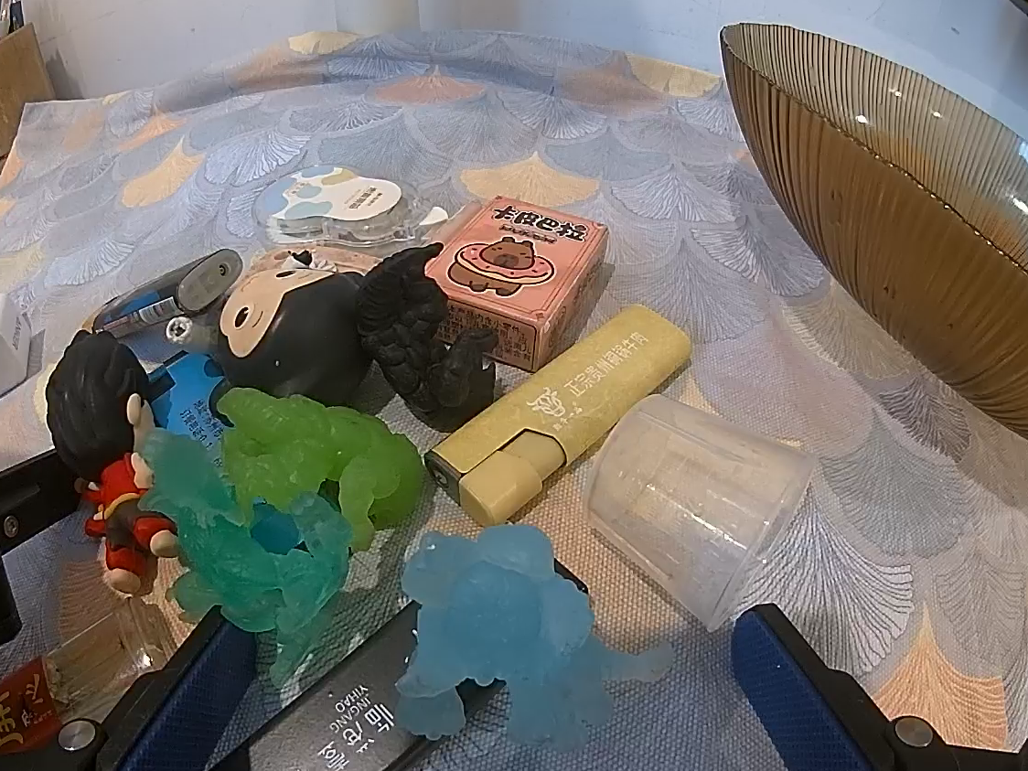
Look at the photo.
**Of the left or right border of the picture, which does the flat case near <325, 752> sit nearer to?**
Left.

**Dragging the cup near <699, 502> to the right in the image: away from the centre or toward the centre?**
Away from the centre.

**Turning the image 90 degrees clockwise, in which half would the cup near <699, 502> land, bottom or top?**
Bottom.

